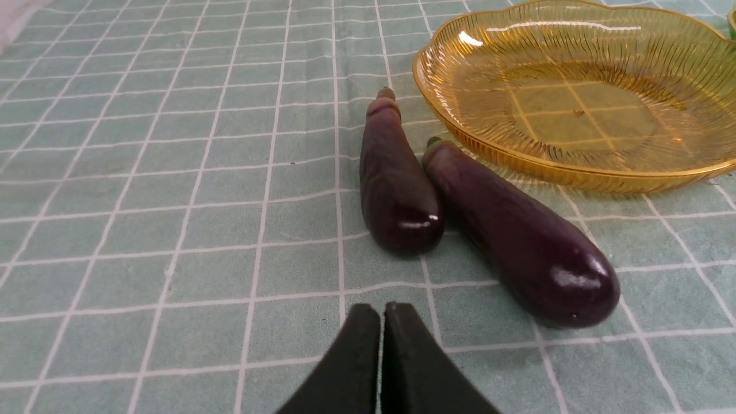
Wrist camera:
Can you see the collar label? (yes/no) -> no
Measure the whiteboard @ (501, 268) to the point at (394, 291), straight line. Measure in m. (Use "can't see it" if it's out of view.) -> can't see it
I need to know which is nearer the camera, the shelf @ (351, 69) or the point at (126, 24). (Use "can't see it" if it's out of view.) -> can't see it
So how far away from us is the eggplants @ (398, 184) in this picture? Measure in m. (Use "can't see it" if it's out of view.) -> 0.270
